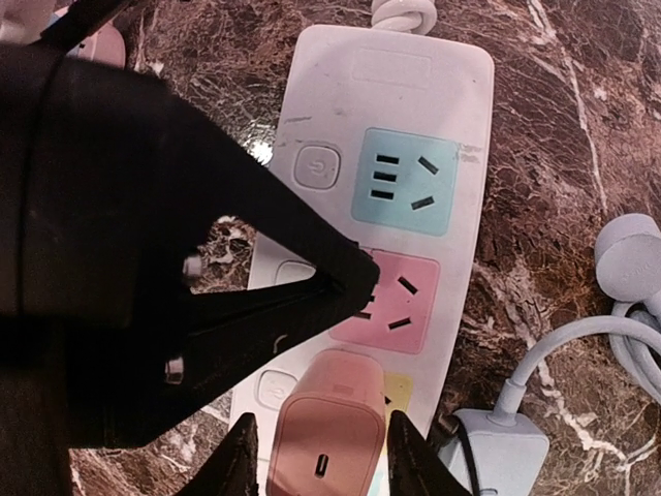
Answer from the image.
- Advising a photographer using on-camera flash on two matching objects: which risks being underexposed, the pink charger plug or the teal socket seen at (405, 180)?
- The teal socket.
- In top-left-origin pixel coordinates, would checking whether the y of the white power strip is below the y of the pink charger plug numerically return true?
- Yes.
